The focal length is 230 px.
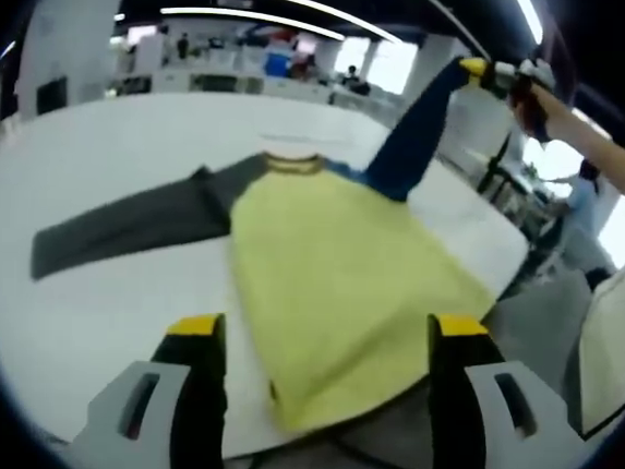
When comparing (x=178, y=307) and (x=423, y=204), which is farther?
(x=423, y=204)

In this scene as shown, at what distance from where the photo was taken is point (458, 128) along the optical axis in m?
3.985

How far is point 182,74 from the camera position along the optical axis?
1.556 m

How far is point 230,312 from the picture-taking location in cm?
19.6

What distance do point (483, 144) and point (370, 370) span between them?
5.271 m

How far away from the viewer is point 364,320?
21.7cm

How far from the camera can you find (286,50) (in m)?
5.239

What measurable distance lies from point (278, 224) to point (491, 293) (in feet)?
1.181

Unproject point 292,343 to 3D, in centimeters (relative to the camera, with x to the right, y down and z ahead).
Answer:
(-1.7, 9.1, 18.0)

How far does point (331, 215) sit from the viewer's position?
0.340 metres

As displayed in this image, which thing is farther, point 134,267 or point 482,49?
point 482,49

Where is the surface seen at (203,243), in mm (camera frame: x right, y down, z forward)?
(-126, 12, 247)

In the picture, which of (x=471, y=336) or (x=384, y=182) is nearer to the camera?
(x=471, y=336)

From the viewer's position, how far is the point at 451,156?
4327 mm

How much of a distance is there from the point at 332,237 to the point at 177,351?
0.248 meters

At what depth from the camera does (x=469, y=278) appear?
12.24 inches

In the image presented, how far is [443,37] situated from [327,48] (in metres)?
4.167
